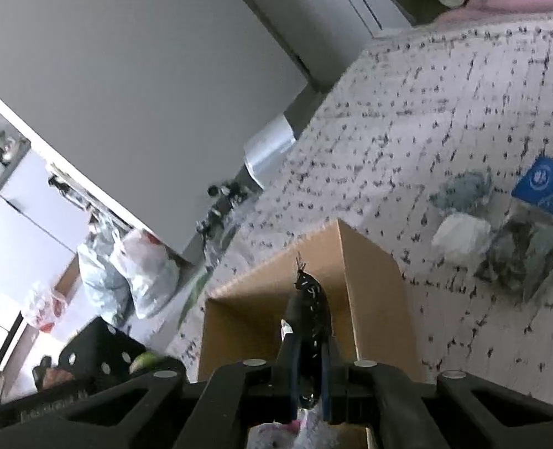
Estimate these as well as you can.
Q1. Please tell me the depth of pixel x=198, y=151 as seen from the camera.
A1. 1.48 metres.

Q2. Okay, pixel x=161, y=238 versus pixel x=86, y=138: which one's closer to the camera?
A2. Pixel x=86, y=138 is the nearer one.

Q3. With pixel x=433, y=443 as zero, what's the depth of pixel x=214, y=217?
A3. by 1.35 metres

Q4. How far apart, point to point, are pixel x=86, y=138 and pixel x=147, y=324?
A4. ~0.71 metres

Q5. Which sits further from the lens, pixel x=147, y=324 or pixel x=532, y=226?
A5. Pixel x=147, y=324 is further.

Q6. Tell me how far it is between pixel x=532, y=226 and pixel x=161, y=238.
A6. Estimated: 1.34 metres.

